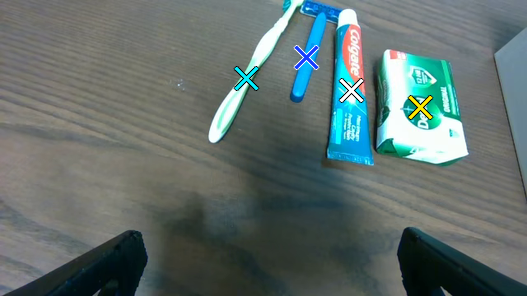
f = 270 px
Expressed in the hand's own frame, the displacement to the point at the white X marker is 3 inches to the right, 1 inch up and 5 inches forward.
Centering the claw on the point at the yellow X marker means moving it 4 inches to the right and 1 inch up.
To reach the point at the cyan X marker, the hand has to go left.
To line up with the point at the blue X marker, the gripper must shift right.
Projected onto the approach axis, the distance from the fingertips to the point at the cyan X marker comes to 5 inches.
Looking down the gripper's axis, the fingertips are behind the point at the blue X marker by 7 inches.
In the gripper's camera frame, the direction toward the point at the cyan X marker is up.
